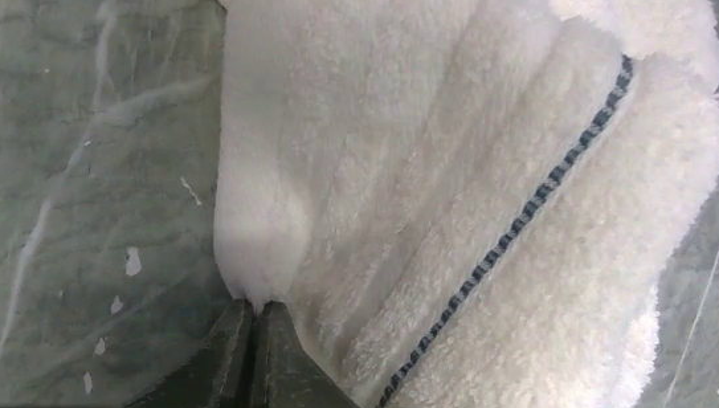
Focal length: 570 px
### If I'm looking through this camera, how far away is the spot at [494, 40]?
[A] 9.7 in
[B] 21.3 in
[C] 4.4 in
[C]

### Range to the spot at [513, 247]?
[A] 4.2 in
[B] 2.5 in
[A]

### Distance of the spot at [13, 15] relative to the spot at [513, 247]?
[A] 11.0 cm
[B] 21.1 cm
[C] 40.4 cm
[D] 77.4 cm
[A]

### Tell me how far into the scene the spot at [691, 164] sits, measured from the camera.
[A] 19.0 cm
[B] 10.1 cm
[B]

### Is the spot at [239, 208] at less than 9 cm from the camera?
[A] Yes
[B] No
[B]

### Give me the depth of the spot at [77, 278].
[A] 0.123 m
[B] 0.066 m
[A]

